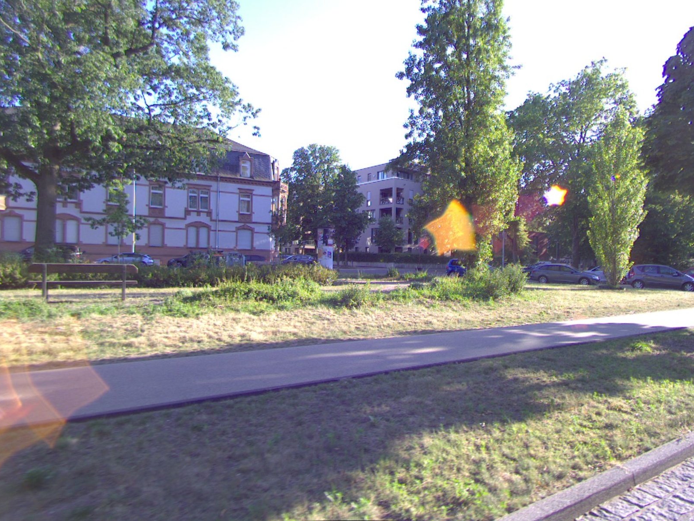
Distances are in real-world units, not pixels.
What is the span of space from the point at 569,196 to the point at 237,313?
116 ft

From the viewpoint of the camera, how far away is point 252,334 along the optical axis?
23.1 ft

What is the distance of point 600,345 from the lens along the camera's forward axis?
23.9ft

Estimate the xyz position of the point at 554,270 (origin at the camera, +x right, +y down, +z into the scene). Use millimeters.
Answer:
(14669, 708, 29781)

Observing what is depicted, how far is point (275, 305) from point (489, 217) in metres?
17.2

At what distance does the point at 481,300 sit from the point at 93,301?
9.85 metres

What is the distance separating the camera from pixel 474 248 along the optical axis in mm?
22446

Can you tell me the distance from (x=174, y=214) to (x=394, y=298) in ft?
126

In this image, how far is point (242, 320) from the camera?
7.94 metres

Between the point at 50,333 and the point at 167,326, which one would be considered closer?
the point at 50,333

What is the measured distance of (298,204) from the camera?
77142 mm

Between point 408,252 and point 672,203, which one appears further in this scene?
point 408,252

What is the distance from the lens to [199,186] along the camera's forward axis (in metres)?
45.3

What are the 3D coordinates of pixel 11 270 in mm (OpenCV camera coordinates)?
(-9692, 284, 12571)

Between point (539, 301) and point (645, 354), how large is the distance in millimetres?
6473

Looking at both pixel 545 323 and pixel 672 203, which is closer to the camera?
pixel 545 323

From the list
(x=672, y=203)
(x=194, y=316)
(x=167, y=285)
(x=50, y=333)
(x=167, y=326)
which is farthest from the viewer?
(x=672, y=203)

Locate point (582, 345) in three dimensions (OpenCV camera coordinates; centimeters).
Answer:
(400, 139, 717)

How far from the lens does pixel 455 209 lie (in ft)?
73.4

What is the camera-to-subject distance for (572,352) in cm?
652

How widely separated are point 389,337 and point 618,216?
17.4 m

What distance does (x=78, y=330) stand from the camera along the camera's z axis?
21.7 feet

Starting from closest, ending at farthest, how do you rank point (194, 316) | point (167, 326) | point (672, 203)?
1. point (167, 326)
2. point (194, 316)
3. point (672, 203)
